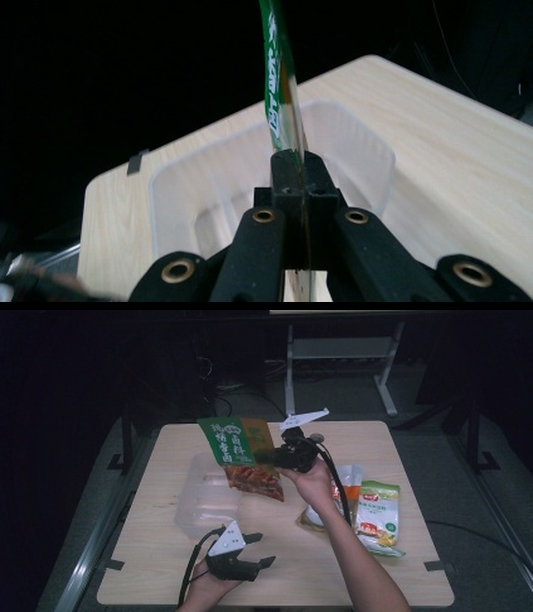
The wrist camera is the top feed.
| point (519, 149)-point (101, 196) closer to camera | Point (519, 149). |
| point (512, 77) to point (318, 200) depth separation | 37.4 inches. |
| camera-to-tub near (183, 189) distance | 13.3 inches. |
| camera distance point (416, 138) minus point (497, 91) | -27.9 inches. |
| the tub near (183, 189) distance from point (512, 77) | 50.3 inches. |
